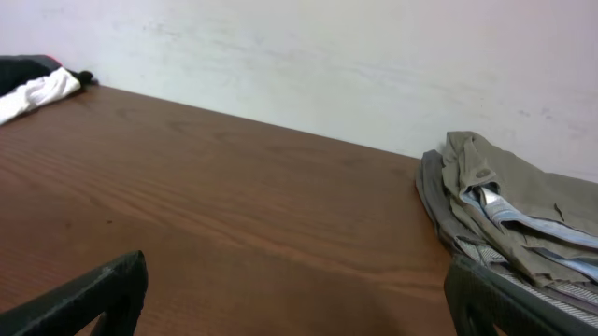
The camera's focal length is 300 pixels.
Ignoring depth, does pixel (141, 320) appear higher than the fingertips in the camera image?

No.

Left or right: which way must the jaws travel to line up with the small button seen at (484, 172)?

Right, that's it.

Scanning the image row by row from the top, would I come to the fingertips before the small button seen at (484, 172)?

No.

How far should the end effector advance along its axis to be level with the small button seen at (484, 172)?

Something like 27.5 cm.

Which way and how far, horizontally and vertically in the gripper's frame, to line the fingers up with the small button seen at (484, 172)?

Shift 23.7 cm right and 9.4 cm down.

